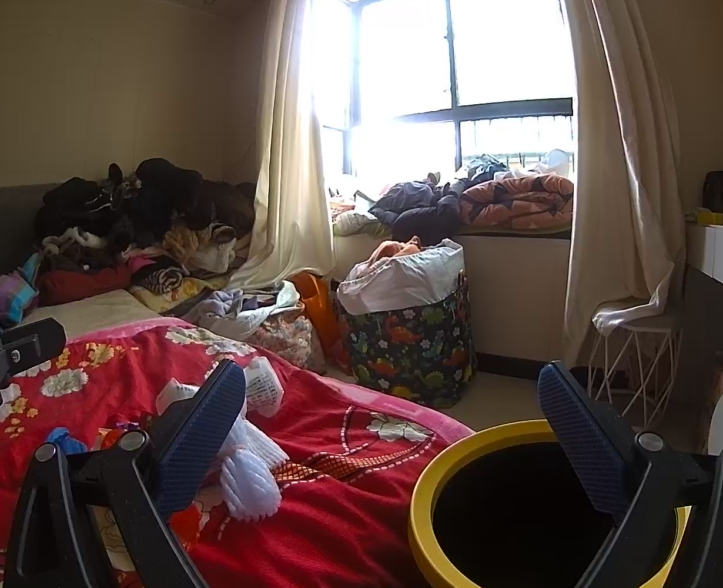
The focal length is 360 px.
Depth-wise, the yellow-rimmed black bin at pixel x=542, y=520 or the patterned laundry basket at pixel x=413, y=343: which comes first?
1. the yellow-rimmed black bin 2. the patterned laundry basket
Answer:
1.
Give me the depth of the sill at pixel x=521, y=235.
1. 4.6 ft 2. 1.2 ft 3. 9.0 ft 4. 2.4 ft
Answer:
1.
So how far away from us is the foam sleeve at pixel x=248, y=472 in this picture?
1. 1.8 ft 2. 0.9 ft 3. 0.4 ft 4. 0.2 ft
Answer:
2.
Along the viewing direction, how far away is the spot at pixel x=208, y=88?
1. 4.2 ft 2. 7.9 ft 3. 15.2 ft 4. 2.2 ft
Answer:
2.
What distance separates the spot at pixel x=361, y=169 from the camera?
1. 4.1 ft 2. 8.9 ft 3. 19.0 ft 4. 1.9 ft
Answer:
2.
How far is the foam sleeve at pixel x=248, y=472 away from the patterned laundry basket at pixel x=413, y=343?
1. 3.5 ft 2. 7.2 ft
Answer:
1.
which one closer to camera, the spot at pixel x=279, y=320 or the spot at pixel x=135, y=75?
1. the spot at pixel x=135, y=75 2. the spot at pixel x=279, y=320
Answer:
2.
